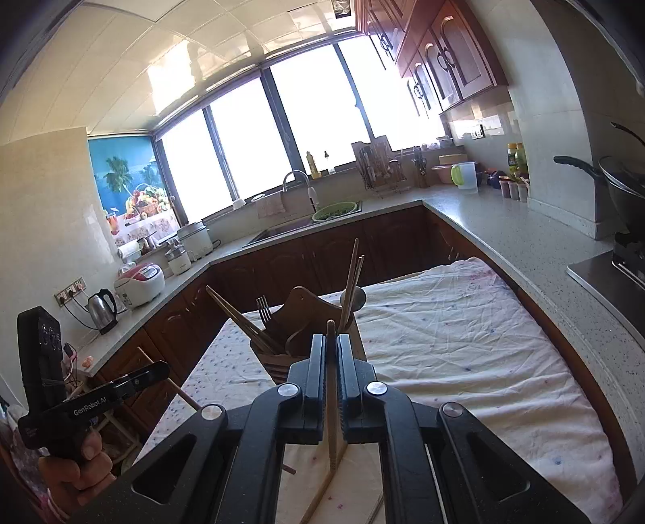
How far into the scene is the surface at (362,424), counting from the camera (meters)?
approx. 0.07 m

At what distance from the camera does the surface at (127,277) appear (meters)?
approx. 1.06 m

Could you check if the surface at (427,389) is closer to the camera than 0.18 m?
nope

